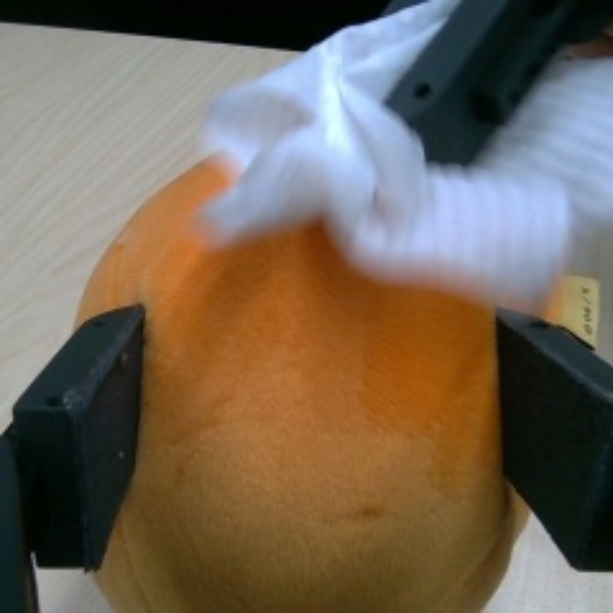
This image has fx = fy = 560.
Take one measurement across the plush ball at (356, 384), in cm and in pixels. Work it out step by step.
Actual size ≈ 5.5 cm
Endpoints: (143, 390), (495, 381)
Apparent size = √((495 − 143)² + (390 − 381)²) = 352 px
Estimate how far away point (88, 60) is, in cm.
43.6
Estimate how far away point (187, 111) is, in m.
0.36
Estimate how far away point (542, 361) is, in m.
0.08
